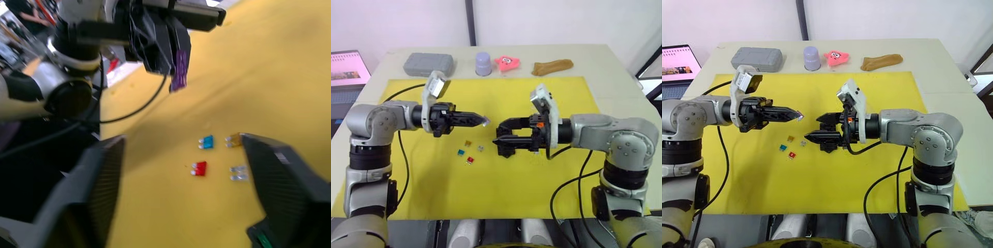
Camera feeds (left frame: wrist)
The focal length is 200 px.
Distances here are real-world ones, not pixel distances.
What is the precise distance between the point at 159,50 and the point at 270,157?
8.1cm

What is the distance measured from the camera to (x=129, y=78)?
523 mm

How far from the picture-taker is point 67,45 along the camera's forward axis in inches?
9.72

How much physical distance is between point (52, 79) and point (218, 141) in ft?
0.77

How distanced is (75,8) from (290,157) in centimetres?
24.3

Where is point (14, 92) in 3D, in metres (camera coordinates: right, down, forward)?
(-0.194, -0.035, 0.261)

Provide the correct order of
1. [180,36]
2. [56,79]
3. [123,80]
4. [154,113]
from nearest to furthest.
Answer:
[180,36] → [56,79] → [154,113] → [123,80]

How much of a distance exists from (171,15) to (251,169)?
0.11 m

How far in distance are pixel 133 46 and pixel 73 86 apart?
174 millimetres

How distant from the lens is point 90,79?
11.81 inches

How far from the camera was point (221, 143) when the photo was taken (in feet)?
0.84

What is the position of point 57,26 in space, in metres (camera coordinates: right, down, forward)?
(-0.125, -0.110, 0.237)

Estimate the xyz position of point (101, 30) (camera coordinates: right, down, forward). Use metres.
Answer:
(-0.045, -0.065, 0.147)

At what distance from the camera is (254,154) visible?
0.09 meters

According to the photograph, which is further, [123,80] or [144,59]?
[123,80]

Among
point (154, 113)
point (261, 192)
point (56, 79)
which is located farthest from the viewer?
point (154, 113)

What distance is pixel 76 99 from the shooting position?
0.30 meters

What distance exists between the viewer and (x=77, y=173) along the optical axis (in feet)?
0.21

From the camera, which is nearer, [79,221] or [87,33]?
[79,221]

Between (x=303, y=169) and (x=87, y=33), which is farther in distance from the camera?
(x=87, y=33)

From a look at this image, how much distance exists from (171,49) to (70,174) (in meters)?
0.09

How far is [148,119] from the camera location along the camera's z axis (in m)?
0.36

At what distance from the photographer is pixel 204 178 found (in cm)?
23.4
